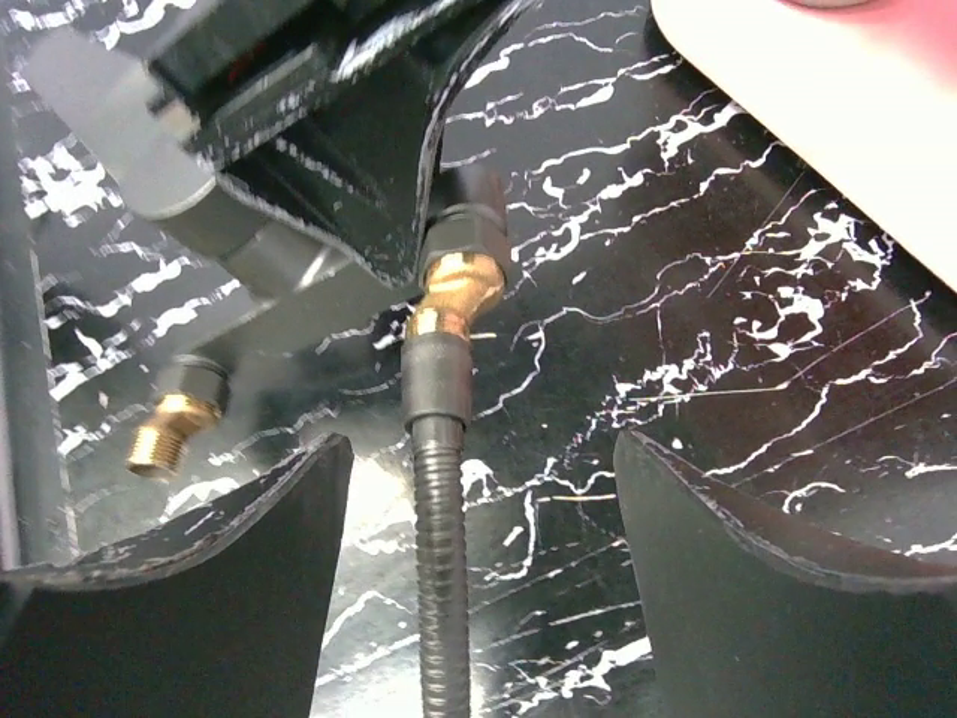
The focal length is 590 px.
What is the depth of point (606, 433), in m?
0.28
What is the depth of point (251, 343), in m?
0.24
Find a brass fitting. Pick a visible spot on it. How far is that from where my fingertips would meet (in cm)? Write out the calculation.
Where the fingertips would meet: at (477, 442), depth ≈ 14.9 cm
Brass fitting: at (181, 415), depth ≈ 23.2 cm
Ahead = object depth - fingertip depth = 23.2 - 14.9 = 8.3 cm
Right of the fingertips ≈ -11.9 cm
Down from the fingertips ≈ 0.0 cm
Total distance = sqrt(ahead^2 + right^2 + down^2) = sqrt(8.3^2 + (-11.9)^2 + 0.0^2) = 14.5 cm
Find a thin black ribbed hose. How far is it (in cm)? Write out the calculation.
Position in the image: (437, 434)
Edge pixels: (418, 567), (466, 566)
Apparent size = sqrt((466 - 418)^2 + (567 - 566)^2) = 48 px
Real size ≈ 1.3 cm
Depth = focal length * real size / apparent size = 590 * 1.3 / 48 = 16.0 cm
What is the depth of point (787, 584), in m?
0.06
